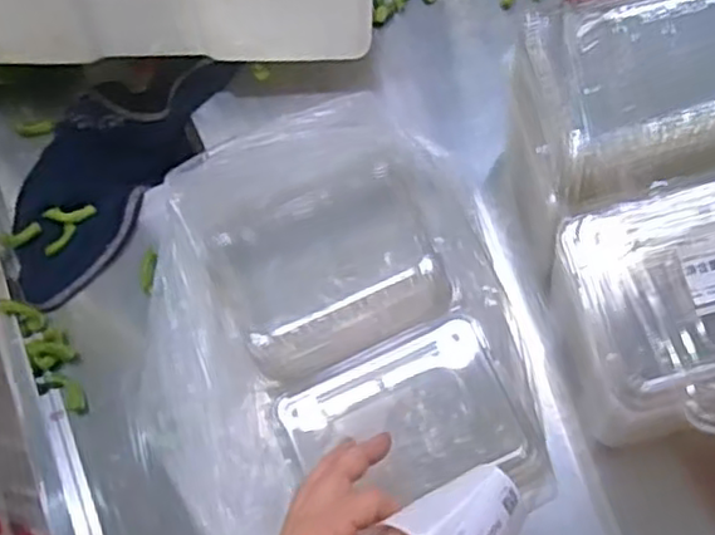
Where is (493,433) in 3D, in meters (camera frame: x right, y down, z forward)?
(0.096, 0.116, 0.531)

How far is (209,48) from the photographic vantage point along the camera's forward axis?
2.108 ft

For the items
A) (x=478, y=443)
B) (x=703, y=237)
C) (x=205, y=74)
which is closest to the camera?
(x=703, y=237)

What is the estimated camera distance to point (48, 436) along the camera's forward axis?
60.6 cm

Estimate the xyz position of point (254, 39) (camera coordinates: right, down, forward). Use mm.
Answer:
(-78, -178, 627)

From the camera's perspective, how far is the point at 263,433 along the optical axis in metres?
0.577

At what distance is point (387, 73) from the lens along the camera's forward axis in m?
0.723

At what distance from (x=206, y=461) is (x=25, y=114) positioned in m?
0.414

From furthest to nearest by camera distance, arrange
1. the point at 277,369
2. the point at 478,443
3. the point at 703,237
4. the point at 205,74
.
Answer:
the point at 205,74 → the point at 277,369 → the point at 478,443 → the point at 703,237

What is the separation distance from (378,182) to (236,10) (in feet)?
0.551

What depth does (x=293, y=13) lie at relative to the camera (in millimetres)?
604

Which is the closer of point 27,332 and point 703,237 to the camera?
point 703,237

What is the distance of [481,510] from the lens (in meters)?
0.412

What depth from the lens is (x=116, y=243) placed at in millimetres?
673

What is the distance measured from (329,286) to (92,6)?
27.3cm

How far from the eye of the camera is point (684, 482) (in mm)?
719

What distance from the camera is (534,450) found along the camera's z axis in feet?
1.750

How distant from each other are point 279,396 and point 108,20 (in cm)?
31.4

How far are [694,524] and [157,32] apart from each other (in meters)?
0.649

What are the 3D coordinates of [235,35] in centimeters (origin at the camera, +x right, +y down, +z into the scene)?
(-9.2, -18.1, 62.6)

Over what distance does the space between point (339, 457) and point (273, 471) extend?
107mm

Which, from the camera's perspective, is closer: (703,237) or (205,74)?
(703,237)

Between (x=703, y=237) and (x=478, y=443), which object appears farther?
(x=478, y=443)
